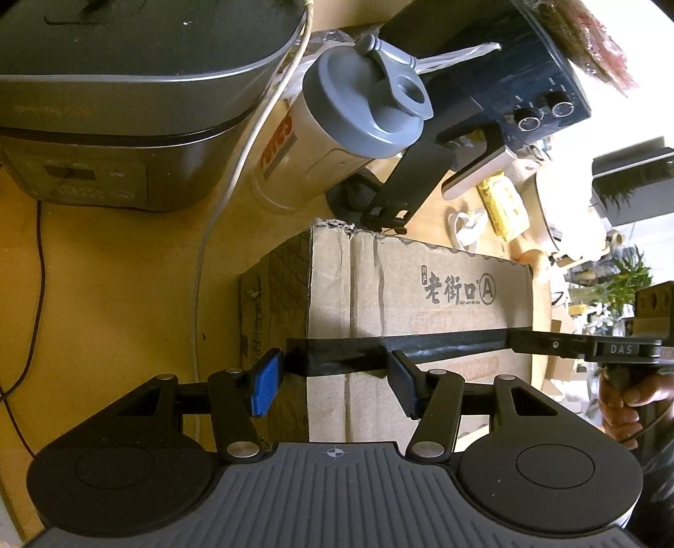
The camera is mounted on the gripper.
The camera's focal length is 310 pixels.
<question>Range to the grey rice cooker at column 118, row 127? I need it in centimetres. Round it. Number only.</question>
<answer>10</answer>
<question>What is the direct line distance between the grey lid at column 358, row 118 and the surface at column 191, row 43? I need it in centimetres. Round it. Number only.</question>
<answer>10</answer>
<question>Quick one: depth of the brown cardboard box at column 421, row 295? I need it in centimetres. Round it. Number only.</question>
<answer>17</answer>
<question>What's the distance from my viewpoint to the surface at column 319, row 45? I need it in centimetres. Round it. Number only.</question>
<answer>32</answer>
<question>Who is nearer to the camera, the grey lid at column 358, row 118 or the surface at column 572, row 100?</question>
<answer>grey lid at column 358, row 118</answer>
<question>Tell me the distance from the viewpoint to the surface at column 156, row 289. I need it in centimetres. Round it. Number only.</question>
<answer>24</answer>
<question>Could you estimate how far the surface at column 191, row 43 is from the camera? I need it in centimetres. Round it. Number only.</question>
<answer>9</answer>
